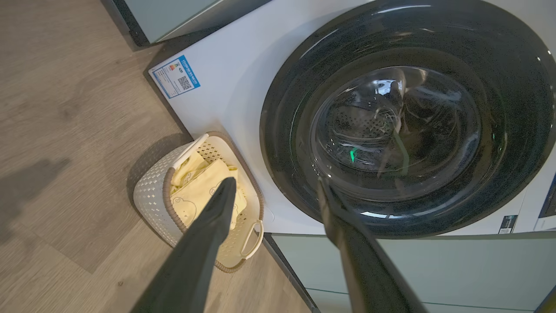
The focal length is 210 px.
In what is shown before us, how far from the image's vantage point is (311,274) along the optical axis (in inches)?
32.57

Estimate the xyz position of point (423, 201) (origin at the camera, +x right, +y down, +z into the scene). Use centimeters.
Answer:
(31.0, 10.4, 43.9)

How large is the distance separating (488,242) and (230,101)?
663 millimetres

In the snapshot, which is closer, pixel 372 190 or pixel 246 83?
pixel 246 83

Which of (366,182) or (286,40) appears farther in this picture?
(366,182)

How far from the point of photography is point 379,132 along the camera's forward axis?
0.423m

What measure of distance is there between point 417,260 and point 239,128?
59.9 centimetres

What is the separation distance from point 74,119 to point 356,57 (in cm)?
50.3

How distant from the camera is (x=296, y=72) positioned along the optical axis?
0.347 m

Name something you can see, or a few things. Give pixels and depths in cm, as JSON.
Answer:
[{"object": "basket", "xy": [152, 196], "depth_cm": 37.5}, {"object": "door", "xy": [408, 131], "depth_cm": 40.3}]

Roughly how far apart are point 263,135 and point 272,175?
10.8 cm

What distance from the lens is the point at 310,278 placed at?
842 millimetres

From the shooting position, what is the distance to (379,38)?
0.292m

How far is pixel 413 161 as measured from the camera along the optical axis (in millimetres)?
432

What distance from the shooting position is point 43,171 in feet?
1.060

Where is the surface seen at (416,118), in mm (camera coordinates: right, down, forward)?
(258, -63, 384)

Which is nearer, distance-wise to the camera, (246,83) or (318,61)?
(318,61)

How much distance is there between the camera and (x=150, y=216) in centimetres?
40.6
